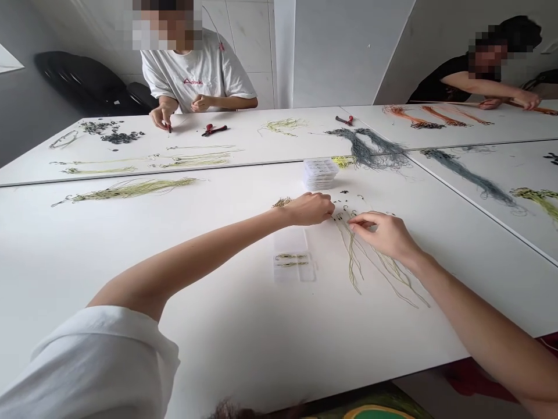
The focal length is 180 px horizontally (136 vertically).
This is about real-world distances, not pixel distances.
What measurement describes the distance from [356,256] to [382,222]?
105 mm

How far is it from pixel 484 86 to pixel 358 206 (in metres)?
1.106

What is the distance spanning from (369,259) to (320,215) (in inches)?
5.63

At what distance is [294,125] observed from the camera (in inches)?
29.82

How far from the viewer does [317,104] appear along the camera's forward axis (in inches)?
38.88

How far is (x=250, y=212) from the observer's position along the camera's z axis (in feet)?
1.617

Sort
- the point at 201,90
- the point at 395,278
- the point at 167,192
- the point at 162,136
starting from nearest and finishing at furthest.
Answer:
1. the point at 395,278
2. the point at 167,192
3. the point at 162,136
4. the point at 201,90

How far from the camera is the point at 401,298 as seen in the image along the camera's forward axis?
0.280 metres

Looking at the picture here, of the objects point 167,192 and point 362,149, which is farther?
point 362,149

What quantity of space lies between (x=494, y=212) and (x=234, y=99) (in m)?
1.090

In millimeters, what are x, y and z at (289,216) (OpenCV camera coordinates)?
(18, 16, 300)

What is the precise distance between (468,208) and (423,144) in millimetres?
373

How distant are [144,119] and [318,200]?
0.954 m

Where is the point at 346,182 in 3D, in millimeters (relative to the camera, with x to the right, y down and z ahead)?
(187, -98, 494)

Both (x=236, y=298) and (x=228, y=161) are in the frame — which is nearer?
(x=236, y=298)

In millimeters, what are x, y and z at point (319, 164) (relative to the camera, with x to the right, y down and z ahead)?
(94, -138, 415)

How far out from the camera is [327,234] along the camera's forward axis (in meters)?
0.374

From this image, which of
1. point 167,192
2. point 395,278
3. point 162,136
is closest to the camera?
point 395,278

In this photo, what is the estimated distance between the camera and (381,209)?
1.376 ft

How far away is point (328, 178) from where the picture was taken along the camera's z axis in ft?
1.390

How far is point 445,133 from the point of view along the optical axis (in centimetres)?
68.6

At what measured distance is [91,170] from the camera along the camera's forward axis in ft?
1.832

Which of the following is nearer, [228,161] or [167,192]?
[167,192]
